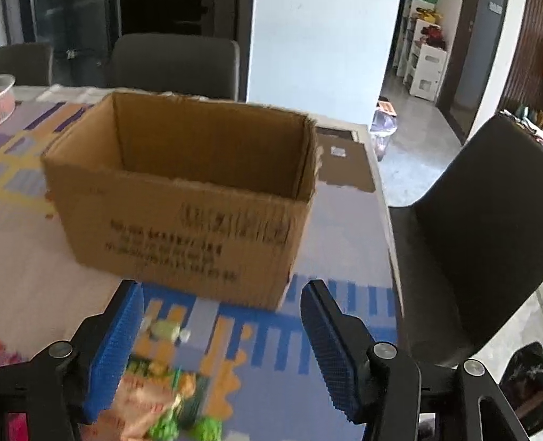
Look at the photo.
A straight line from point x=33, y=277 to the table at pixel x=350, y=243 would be 386 millimeters long.
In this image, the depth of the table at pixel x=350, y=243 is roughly 411 millimeters.
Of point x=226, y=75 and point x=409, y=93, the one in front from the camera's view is point x=226, y=75.
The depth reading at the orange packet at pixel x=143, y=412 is 193 millimeters.
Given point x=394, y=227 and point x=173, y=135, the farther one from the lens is point x=394, y=227.
